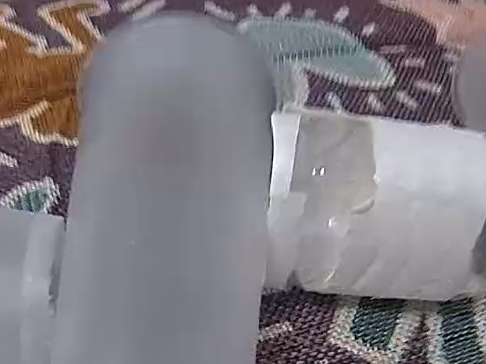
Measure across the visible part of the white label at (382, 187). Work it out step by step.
Actual size ≈ 6.3 cm
Opposite edges: (376, 297), (386, 119)
Size in pixels = sqrt((386 - 376)^2 + (297 - 119)^2) = 178 px
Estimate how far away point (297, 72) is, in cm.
35.6
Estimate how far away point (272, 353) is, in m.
0.225
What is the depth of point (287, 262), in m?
0.217
